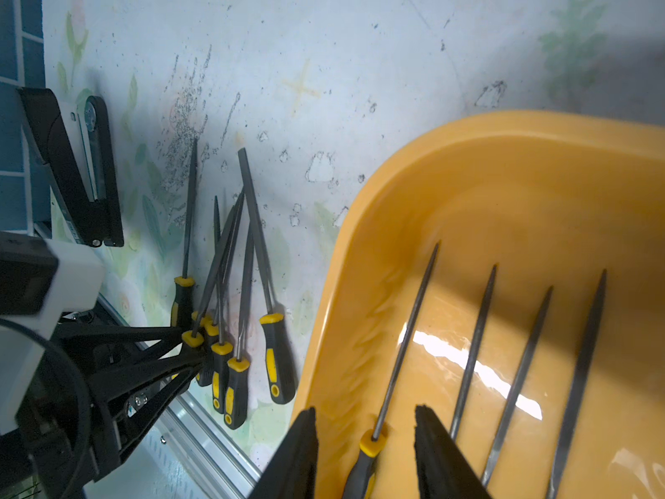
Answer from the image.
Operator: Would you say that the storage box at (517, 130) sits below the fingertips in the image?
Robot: No.
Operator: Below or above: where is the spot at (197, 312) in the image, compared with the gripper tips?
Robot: The spot at (197, 312) appears above the gripper tips in the image.
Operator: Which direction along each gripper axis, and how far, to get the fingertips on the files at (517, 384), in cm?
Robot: Go 7.5 cm to the right, 2.1 cm down and 3.3 cm forward.
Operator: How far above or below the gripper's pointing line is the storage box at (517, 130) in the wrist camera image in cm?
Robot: 8.3 cm up.
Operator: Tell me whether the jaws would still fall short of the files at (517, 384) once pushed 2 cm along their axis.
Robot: Yes.
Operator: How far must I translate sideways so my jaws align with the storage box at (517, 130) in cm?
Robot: From here, 3.9 cm to the right.
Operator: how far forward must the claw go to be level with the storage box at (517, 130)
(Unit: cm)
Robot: Close to 1.4 cm.
